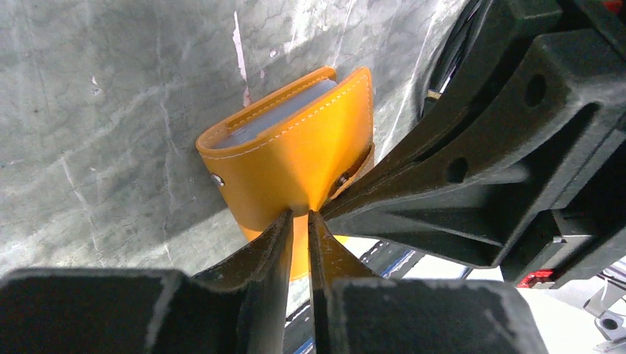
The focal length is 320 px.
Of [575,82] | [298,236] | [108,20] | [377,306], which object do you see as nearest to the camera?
[377,306]

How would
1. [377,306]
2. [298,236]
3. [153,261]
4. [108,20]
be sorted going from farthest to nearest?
[298,236], [153,261], [108,20], [377,306]

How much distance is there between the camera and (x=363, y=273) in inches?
3.07

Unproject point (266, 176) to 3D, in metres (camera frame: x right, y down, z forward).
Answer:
(-0.018, -0.001, 0.126)

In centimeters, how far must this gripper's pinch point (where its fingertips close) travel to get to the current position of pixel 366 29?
9.8

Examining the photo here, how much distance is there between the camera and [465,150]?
0.100m

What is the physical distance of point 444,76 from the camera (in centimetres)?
21.2

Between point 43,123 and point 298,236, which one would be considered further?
point 298,236

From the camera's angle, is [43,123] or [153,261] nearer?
[43,123]

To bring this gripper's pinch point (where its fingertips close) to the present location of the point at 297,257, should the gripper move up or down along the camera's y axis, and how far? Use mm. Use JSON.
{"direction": "down", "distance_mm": 25}

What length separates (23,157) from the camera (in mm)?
88

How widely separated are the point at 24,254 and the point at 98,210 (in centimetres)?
2.4

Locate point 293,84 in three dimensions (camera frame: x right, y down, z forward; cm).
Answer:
(-0.8, -4.1, 13.7)

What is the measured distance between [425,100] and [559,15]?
4.99 inches

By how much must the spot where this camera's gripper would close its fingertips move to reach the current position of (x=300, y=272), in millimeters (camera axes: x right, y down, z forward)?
(0, 36, 32)

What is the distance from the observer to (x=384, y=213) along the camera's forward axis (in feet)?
0.456

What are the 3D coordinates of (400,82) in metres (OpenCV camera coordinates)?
(0.056, -0.061, 0.202)

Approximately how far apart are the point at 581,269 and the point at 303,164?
10.6 centimetres

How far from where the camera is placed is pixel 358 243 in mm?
275

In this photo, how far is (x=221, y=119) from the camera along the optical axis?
0.126m

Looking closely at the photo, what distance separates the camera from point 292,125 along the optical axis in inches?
4.68

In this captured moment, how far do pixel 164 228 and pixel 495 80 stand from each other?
133 millimetres

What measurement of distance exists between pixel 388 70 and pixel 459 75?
0.081 m

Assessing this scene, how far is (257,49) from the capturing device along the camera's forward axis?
12.2 cm

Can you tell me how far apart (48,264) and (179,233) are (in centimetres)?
4.5

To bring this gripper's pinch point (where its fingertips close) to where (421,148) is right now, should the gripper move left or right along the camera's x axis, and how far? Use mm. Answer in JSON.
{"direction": "right", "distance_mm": 48}

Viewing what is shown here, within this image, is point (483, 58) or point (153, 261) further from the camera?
point (153, 261)
